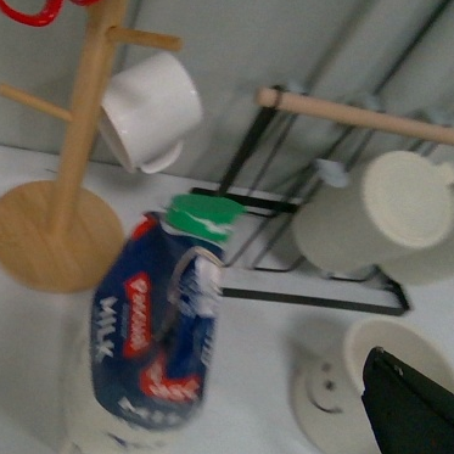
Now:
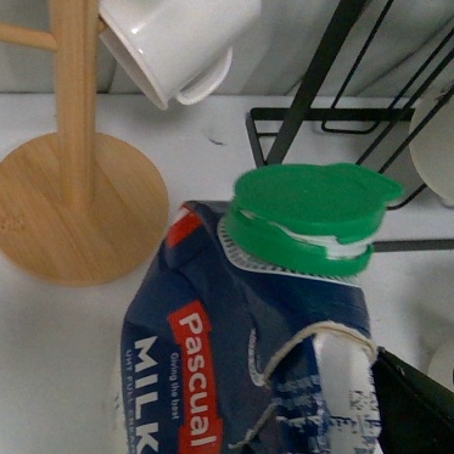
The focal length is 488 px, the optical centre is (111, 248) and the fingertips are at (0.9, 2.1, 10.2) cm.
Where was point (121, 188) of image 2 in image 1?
[90, 227]
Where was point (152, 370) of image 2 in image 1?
[112, 315]
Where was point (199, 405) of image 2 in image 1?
[138, 329]
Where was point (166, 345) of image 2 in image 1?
[121, 300]
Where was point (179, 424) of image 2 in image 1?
[125, 340]
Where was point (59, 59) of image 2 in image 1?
[70, 128]
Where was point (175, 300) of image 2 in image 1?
[130, 272]
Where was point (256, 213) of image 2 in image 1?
[179, 209]
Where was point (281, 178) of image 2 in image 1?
[191, 197]
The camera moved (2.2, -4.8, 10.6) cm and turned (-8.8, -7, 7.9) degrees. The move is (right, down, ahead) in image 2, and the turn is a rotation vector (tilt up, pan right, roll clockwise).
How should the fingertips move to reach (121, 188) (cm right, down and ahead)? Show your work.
In image 1: (90, 227)
Lens distortion: small
Without the rotation = (90, 227) rotated by (8.8, 7, -7.9) degrees = (142, 150)
Parallax in y = 150 - 188 = -38 px
Pixels from centre = 150 - 248 = -98 px
Depth = (focal length * move down - pixels from centre * move ahead) / parallax = (488 * (-4.8) - (-98) * 10.6) / (-38) = (-2342.4 - (-1038.8)) / (-38) = -1303.6 / (-38) = 34.3 cm
Right of the camera = (x - centre x) * depth / focal length = (121 - 111) * 34.3 / 488 = 0.7 cm
Down from the camera = (y - centre y) * depth / focal length = (188 - 248) * 34.3 / 488 = -4.2 cm
Offset = (right, down, depth) - fingertips = (0.7, -4.2, 34.3) - (0.9, 2.1, 10.2) = (-0.2, -6.3, 24.1) cm
Would the fingertips close on that exact spot? no
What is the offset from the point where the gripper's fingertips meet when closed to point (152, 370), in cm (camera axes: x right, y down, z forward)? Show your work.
In image 1: (112, 315)
Lens distortion: small
Without the rotation = (112, 315) rotated by (8.8, 7, -7.9) degrees = (176, 235)
Parallax in y = 235 - 370 = -135 px
Pixels from centre = 235 - 248 = -13 px
Depth = (focal length * move down - pixels from centre * move ahead) / parallax = (488 * (-4.8) - (-13) * 10.6) / (-135) = (-2342.4 - (-137.8)) / (-135) = -2204.6 / (-135) = 16.3 cm
Right of the camera = (x - centre x) * depth / focal length = (152 - 111) * 16.3 / 488 = 1.4 cm
Down from the camera = (y - centre y) * depth / focal length = (370 - 248) * 16.3 / 488 = 4.1 cm
Offset = (right, down, depth) - fingertips = (1.4, 4.1, 16.3) - (0.9, 2.1, 10.2) = (0.5, 2.0, 6.1) cm
Would the fingertips close on that exact spot? no
